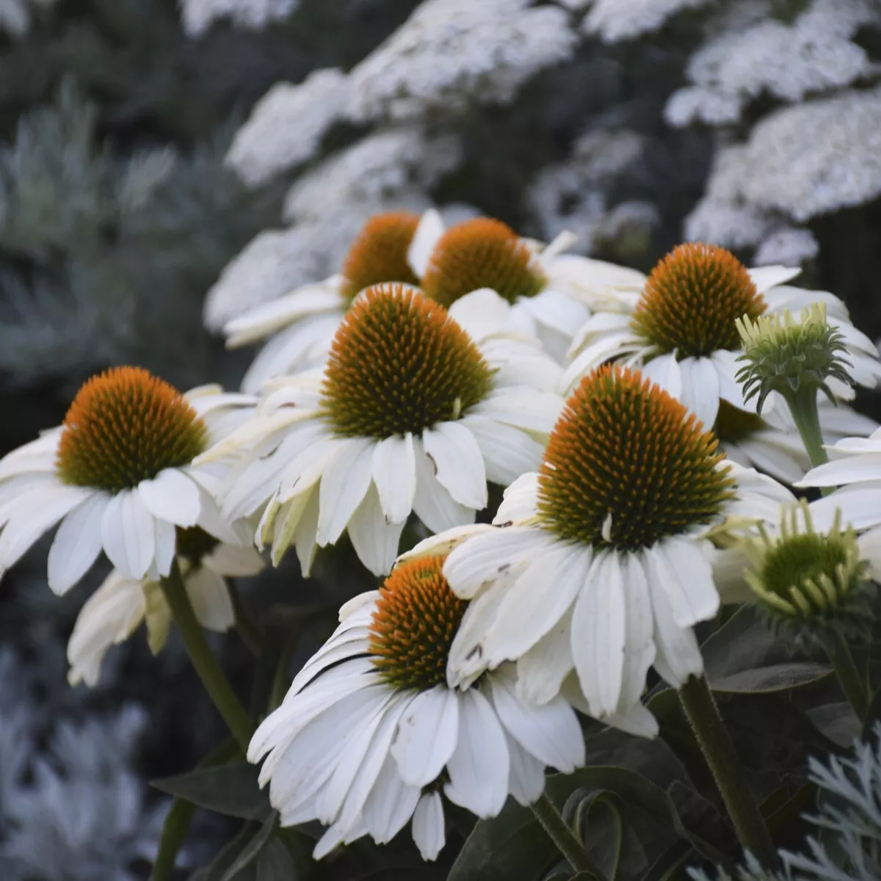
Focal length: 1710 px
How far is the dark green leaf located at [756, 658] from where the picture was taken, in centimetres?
33.7 centimetres
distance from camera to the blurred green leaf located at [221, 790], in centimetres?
39.4 centimetres
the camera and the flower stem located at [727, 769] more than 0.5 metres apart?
No
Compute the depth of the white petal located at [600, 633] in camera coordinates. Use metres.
0.293 metres
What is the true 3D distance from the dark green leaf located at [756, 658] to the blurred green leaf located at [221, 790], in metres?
0.132 metres
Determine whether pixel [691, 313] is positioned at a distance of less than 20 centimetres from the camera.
No
